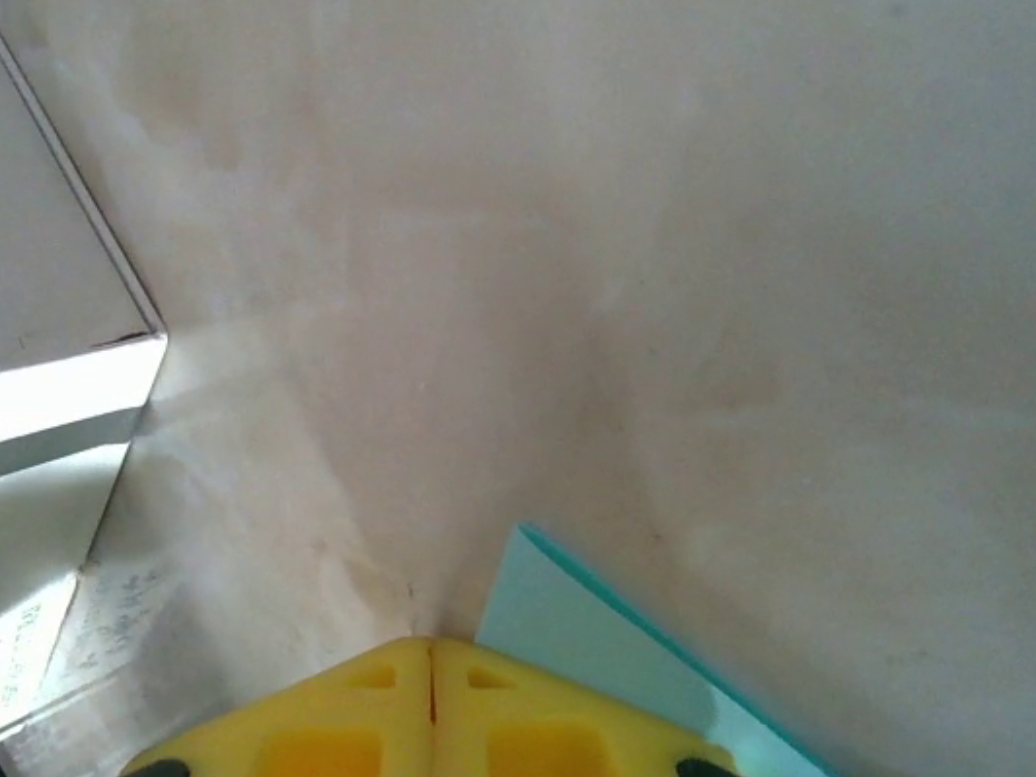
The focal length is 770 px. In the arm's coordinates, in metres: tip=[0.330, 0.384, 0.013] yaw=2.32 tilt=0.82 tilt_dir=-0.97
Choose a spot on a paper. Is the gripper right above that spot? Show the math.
Paper: pixel (548, 606)
Where the gripper would land: (441, 671)
Error right in the image ≈ 0.015 m
Error up in the image ≈ 0.018 m
Image right, in the arm's axes = (cos(yaw), sin(yaw)) = (cos(2.32), sin(2.32)) = (-0.681, 0.732)
Image up, in the arm's axes = (-sin(yaw), cos(yaw)) = (-0.732, -0.681)
Move = error right × image right + error up × image up = 0.015 × (-0.681, 0.732) + 0.018 × (-0.732, -0.681) = (-0.023, -0.001) m
New position = tip + move = (0.330, 0.384) + (-0.023, -0.001) = (0.307, 0.383) m
Distance to move = √((-0.023)² + (-0.001)²) = 0.023 m
Lined up (within 0.02 m)? 0.023 ≥ 0.02, so no
